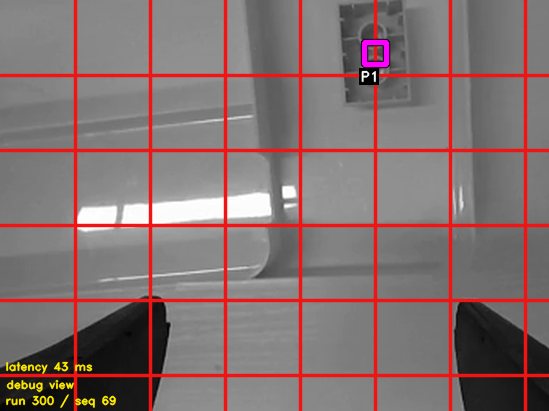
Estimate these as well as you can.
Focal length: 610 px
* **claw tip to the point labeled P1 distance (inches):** 6.6
